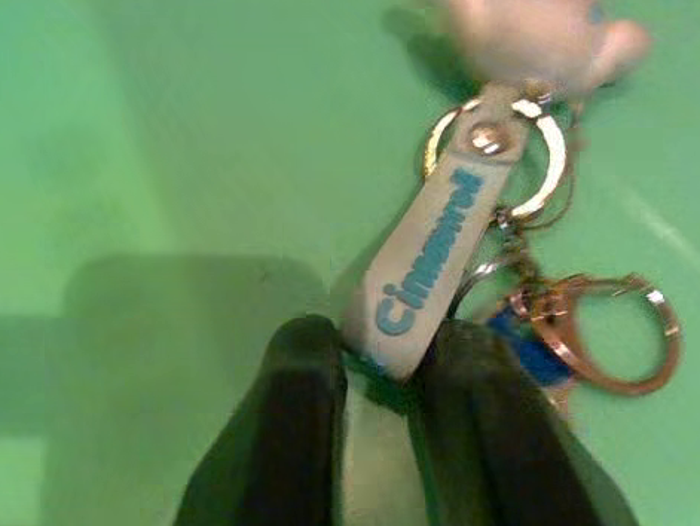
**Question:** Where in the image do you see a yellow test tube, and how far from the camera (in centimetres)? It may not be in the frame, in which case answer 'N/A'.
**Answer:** N/A

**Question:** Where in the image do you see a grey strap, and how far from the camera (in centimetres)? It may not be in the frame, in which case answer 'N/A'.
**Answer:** (427, 272), 10.3 centimetres

